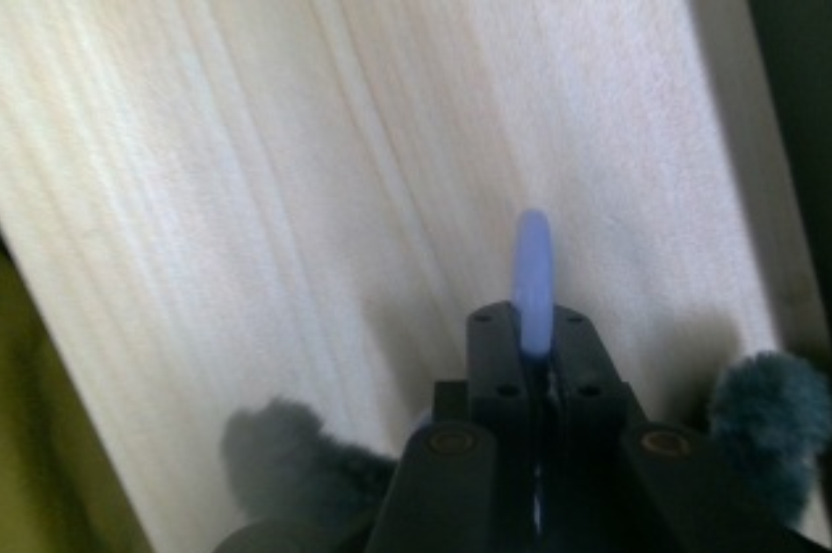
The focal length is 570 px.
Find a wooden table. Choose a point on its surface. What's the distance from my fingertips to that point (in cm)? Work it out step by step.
Where the fingertips would meet: pixel (518, 348), depth ≈ 11.2 cm
Wooden table: pixel (309, 198), depth ≈ 11.4 cm
Ahead = object depth - fingertip depth = 11.4 - 11.2 = 0.2 cm
Right of the fingertips ≈ -4.1 cm
Down from the fingertips ≈ -3.0 cm
Distance = √(ahead² + right² + down²) = √(0.2² + (-4.1)² + (-3.0)²) = 5.1 cm
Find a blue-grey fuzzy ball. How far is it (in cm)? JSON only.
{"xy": [775, 417], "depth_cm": 7.9}
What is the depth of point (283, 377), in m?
0.123
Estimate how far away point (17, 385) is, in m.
0.178
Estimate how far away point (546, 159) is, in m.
0.107
